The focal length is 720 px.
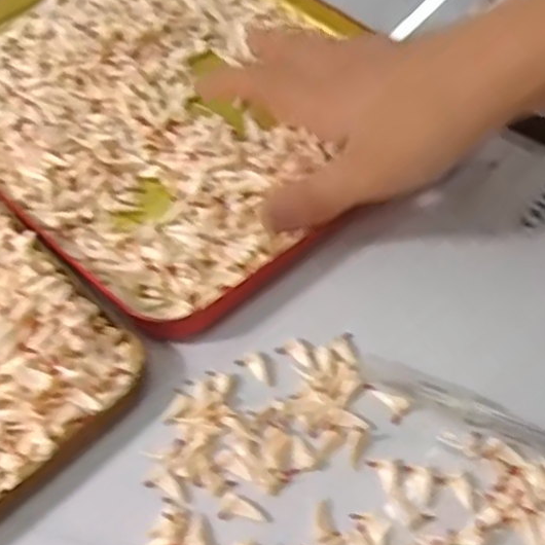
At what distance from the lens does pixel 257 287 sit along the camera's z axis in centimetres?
32.3

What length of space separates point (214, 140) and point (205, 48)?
0.080 metres

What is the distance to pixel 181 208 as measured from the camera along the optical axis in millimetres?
345

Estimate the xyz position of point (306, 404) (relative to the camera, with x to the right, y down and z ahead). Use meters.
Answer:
(0.014, 0.053, 0.280)

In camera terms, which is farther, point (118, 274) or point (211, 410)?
point (118, 274)

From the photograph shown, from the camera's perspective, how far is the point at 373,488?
0.848 feet

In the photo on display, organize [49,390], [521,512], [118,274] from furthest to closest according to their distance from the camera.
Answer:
[118,274], [49,390], [521,512]

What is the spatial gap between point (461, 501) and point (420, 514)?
16 millimetres

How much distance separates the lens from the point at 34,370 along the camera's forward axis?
0.917 ft

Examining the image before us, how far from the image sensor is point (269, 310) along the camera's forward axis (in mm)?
321

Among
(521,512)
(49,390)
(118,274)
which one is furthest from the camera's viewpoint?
(118,274)

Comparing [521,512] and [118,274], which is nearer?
[521,512]

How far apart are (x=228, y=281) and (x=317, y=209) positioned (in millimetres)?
51

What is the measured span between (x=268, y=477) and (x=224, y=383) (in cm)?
4.5

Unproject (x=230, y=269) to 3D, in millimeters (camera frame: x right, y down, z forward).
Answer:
(-18, 0, 322)

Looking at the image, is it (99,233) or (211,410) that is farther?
(99,233)

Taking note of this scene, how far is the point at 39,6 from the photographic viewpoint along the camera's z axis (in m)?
0.445

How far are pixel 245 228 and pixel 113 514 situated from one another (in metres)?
0.138

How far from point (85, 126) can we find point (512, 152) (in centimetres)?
21.0

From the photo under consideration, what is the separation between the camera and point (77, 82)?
395 millimetres

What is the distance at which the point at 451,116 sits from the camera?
270mm

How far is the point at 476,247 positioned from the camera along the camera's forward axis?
32.6 centimetres

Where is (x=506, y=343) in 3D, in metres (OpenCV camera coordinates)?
(0.101, 0.031, 0.305)
